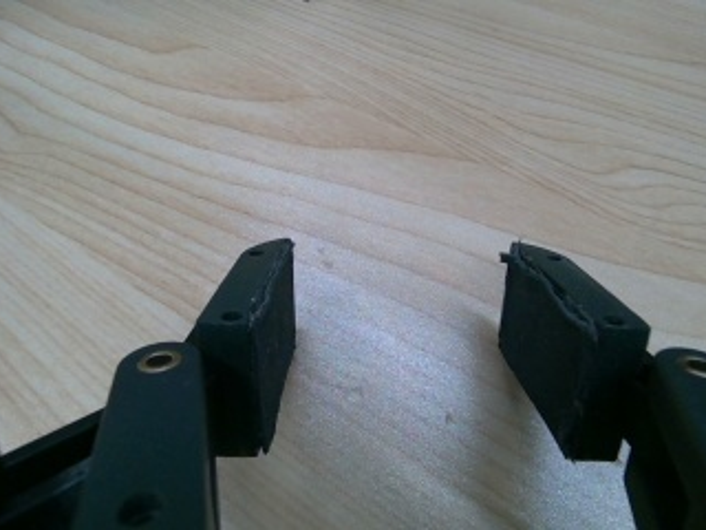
Camera-to-spot at pixel column 376, row 506 range? In m, please. Round it. Digits only.
0.09
Let me know the depth of the spot at pixel column 667, row 100. In m, please. Round it. Digits only.
0.16
Depth-wise, which is further back, the spot at pixel column 396, row 226 or the spot at pixel column 506, row 385?
spot at pixel column 396, row 226
Give the 3D distance separating the spot at pixel column 574, row 308 and the spot at pixel column 506, row 385. In m, please. Round it. Digits only.
0.04
